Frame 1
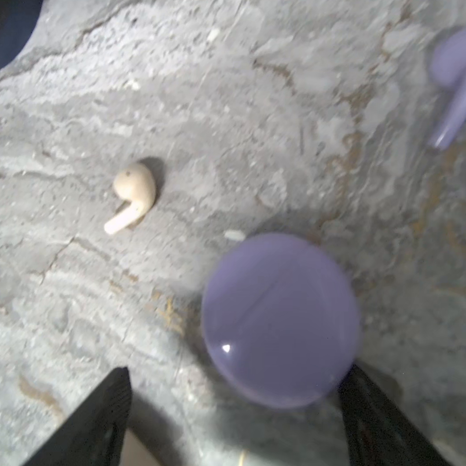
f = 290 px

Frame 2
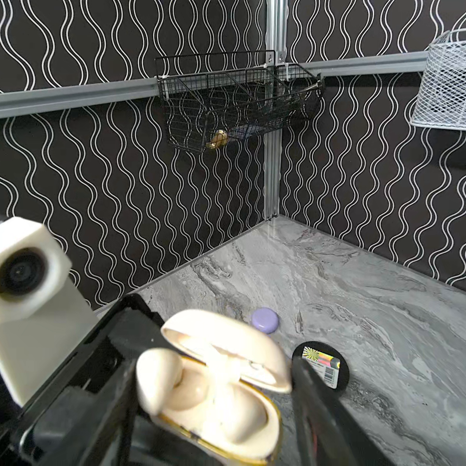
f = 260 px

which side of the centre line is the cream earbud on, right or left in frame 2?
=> left
